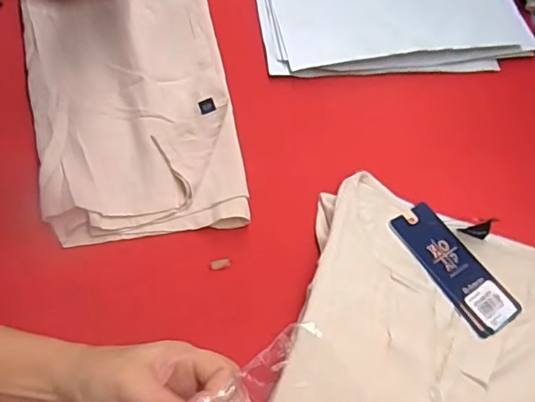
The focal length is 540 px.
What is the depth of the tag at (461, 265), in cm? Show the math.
Edges: (401, 214), (504, 326)
Actual size ≈ 13.0 cm
Size in pixels = √((504 - 401)² + (326 - 214)²) = 152 px
Depth = focal length · actual size / size in pixels = 540 · 13.0 / 152 = 46.2 cm
